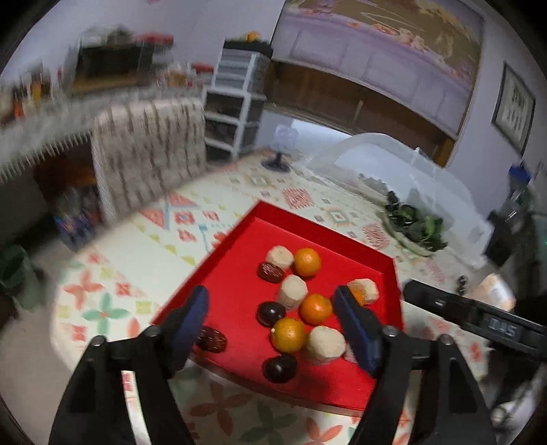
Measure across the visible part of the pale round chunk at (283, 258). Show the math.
True size ≈ 3.2 cm
Endpoints: (268, 251), (293, 262)
Size in the image = √((293 − 268)² + (262 − 251)²) = 27 px
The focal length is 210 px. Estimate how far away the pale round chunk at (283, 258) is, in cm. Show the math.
Depth = focal length × true size / size in the image = 210 × 3.2 / 27 = 24.9 cm
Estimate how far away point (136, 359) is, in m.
0.052
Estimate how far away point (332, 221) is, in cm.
39.3
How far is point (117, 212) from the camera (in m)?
0.402
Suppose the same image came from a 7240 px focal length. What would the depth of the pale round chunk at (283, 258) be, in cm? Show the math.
Depth = focal length × true size / size in the image = 7240 × 3.2 / 27 = 858.1 cm
